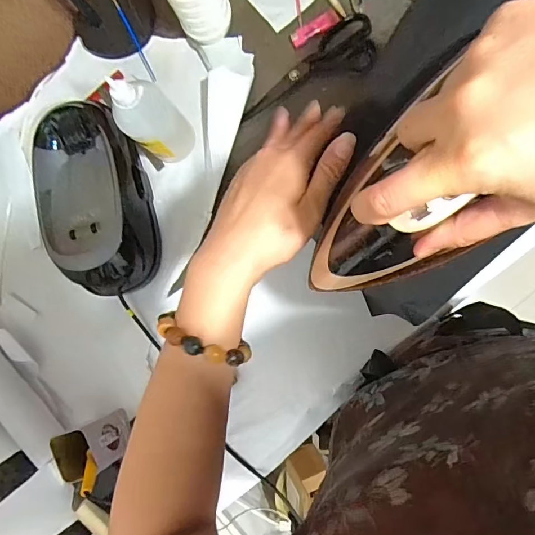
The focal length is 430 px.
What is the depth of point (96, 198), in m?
0.62
